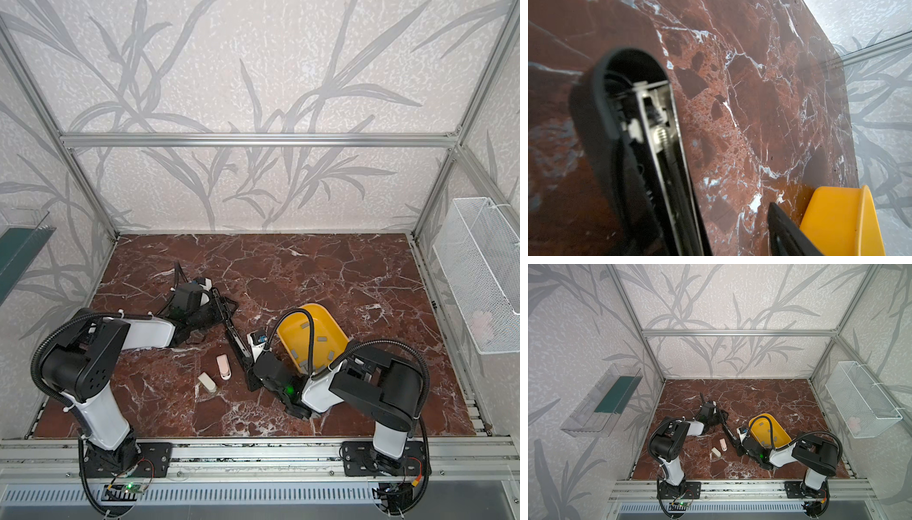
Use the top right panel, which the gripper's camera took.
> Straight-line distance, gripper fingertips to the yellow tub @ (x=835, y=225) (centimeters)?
18.4 cm.
